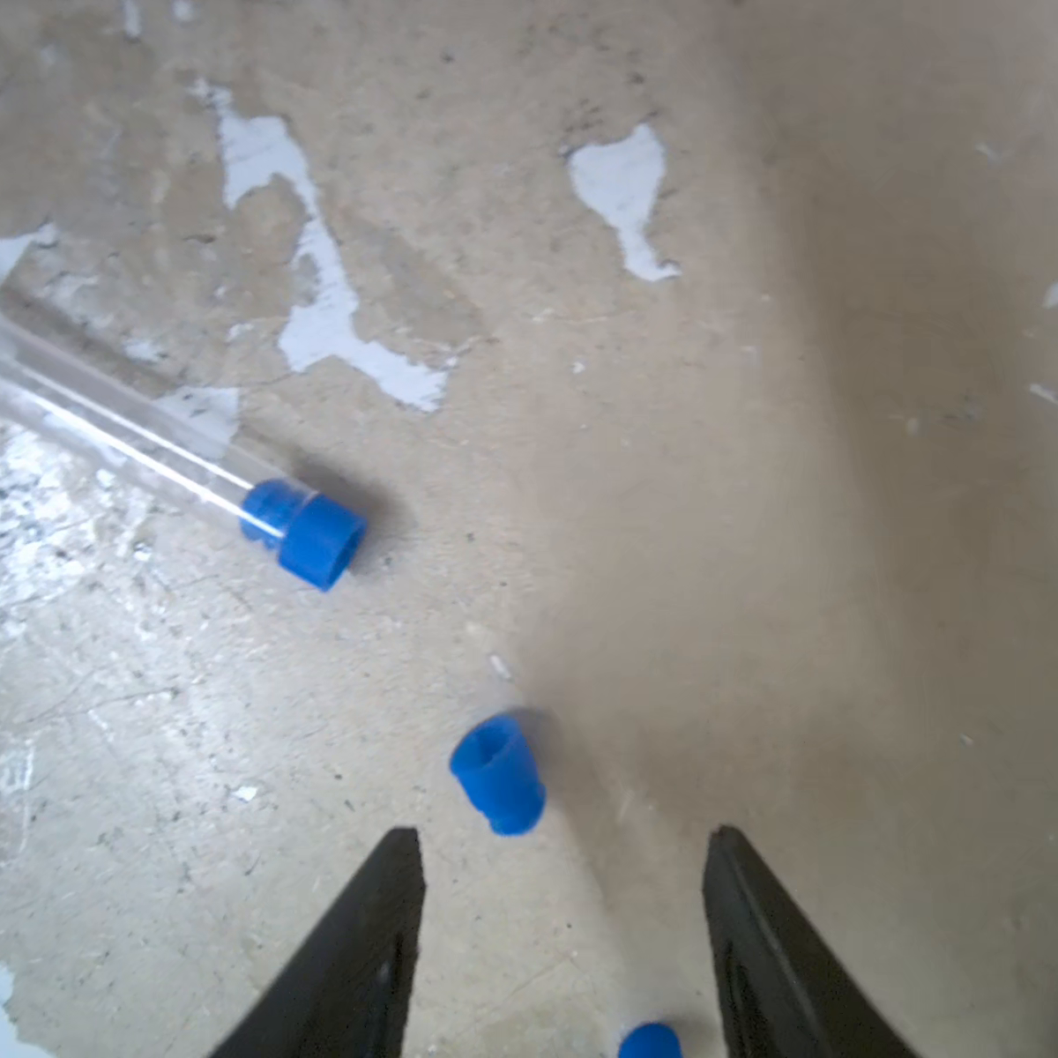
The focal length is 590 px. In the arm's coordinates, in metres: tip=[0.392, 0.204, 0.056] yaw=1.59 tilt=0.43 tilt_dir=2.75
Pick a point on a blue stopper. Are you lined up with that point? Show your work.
Blue stopper: pixel (496, 769)
Where the gripper would land: (534, 762)
Gap right in the image ≈ -0.008 m
Gap up in the image ≈ 0.002 m
Image right, in the arm's axes = (cos(yaw), sin(yaw)) = (cos(1.59), sin(1.59)) = (-0.019, 1.000)
Image up, in the arm's axes = (-sin(yaw), cos(yaw)) = (-1.000, -0.019)
Move = gap right × image right + gap up × image up = -0.008 × (-0.019, 1.000) + 0.002 × (-1.000, -0.019) = (-0.002, -0.008) m
Goal = tip + move = (0.392, 0.204) + (-0.002, -0.008) = (0.390, 0.196) m
Length of the move = √((-0.002)² + (-0.008)²) = 0.008 m
Lined up (within 0.02 m)? 0.008 < 0.02, so yes
